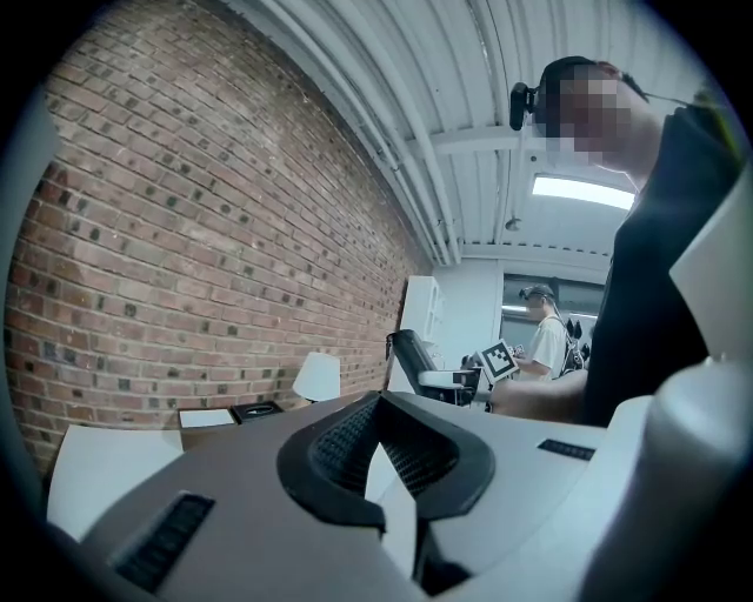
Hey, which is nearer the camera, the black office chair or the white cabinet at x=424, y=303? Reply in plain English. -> The black office chair is closer.
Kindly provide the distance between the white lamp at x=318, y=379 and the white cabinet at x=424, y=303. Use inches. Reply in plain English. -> Somewhere around 51.7 inches.
